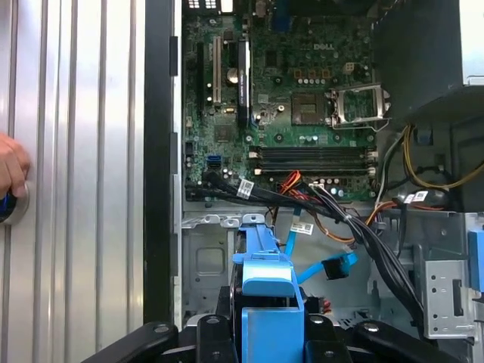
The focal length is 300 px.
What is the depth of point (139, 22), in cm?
41.0
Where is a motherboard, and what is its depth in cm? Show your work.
Pixel: (261, 72)
Endpoints: (280, 19), (280, 182)
Size in pixels = 182 - 19 = 163 px
True size: about 21.1 cm
Depth = focal length * true size / size in pixels = 300 * 21.1 / 163 = 38.8 cm
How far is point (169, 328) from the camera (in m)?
0.10
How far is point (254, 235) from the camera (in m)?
0.19
